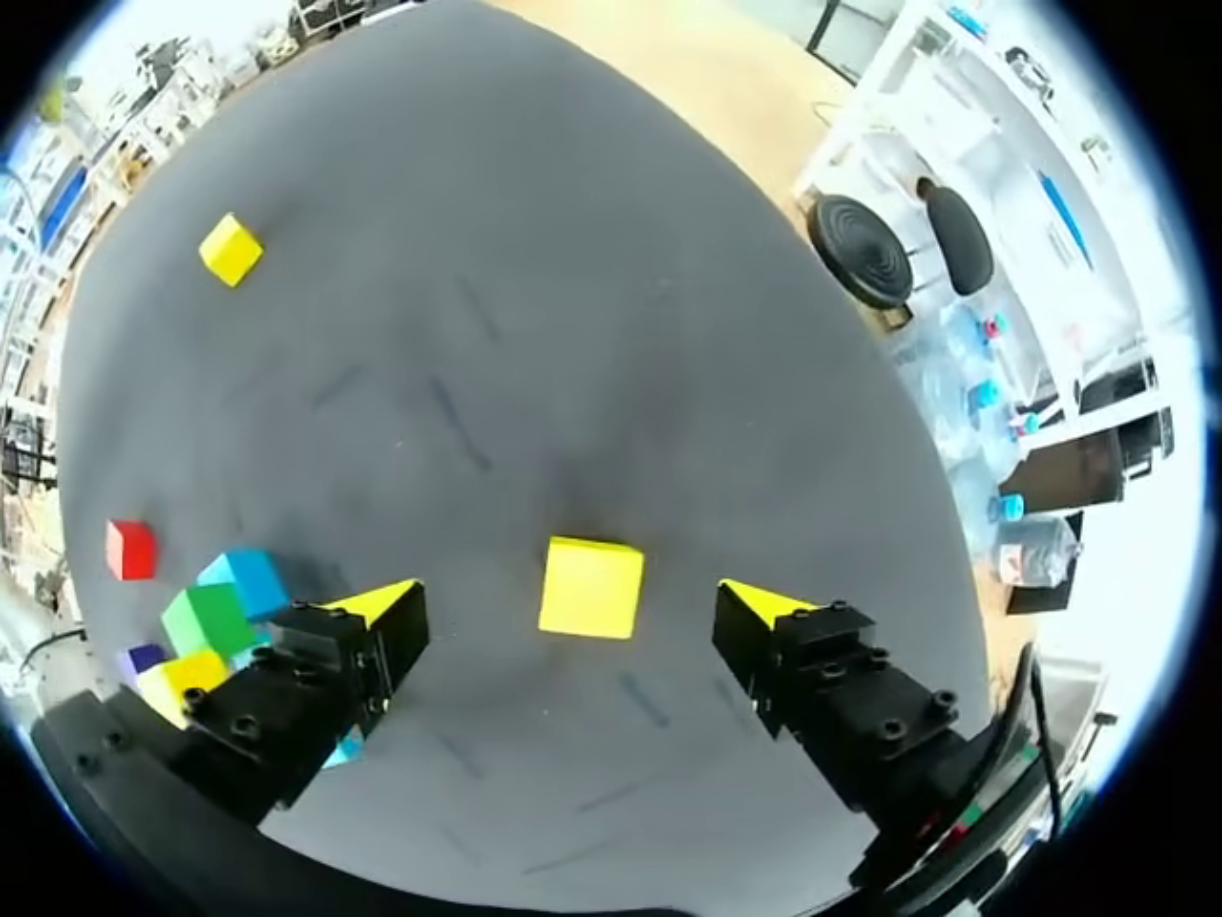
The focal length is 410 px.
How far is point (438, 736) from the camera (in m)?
0.14
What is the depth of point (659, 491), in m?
0.16
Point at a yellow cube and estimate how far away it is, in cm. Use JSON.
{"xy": [592, 581], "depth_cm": 12.6}
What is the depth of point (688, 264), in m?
0.18
